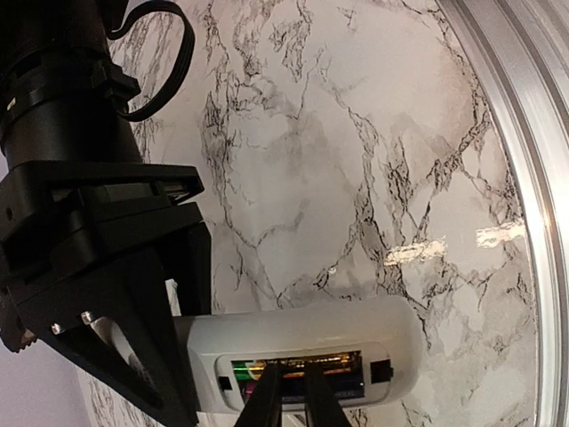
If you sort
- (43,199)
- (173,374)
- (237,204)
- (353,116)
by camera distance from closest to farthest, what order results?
1. (43,199)
2. (173,374)
3. (353,116)
4. (237,204)

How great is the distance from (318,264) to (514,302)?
123 mm

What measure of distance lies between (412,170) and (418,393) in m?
0.14

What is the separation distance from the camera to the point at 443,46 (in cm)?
15.4

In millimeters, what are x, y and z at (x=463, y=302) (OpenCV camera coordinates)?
(96, 46, 143)

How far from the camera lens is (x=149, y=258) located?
0.261 ft

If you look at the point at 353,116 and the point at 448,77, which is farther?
the point at 353,116

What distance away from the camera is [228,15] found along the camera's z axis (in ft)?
0.88

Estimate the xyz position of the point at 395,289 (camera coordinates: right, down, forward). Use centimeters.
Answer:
(6.1, 4.1, 16.5)

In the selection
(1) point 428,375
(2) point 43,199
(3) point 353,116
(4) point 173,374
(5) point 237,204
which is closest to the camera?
(2) point 43,199

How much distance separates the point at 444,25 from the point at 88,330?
0.843 ft

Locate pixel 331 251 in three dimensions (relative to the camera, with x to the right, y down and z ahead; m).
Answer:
(0.026, 0.020, 0.189)

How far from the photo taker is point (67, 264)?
63mm

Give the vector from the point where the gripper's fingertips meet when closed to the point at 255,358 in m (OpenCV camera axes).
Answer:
(-0.013, -0.006, 0.001)

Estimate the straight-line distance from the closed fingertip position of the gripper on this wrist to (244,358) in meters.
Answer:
0.02

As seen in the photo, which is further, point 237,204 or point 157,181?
point 237,204

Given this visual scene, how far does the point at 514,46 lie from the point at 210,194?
0.26 meters

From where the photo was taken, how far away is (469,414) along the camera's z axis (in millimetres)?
130

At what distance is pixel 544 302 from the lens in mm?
117

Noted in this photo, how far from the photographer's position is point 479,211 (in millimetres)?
142

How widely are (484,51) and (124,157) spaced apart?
0.666ft

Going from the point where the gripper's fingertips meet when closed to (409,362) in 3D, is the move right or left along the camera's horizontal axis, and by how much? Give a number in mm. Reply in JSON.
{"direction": "right", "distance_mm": 39}

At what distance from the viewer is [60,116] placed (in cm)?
7.5

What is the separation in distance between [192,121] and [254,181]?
10.9cm

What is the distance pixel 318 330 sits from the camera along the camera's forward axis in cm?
9.4

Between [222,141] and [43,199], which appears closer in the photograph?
[43,199]

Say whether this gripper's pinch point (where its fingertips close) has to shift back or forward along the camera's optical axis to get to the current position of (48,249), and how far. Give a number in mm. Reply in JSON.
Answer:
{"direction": "back", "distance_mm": 31}
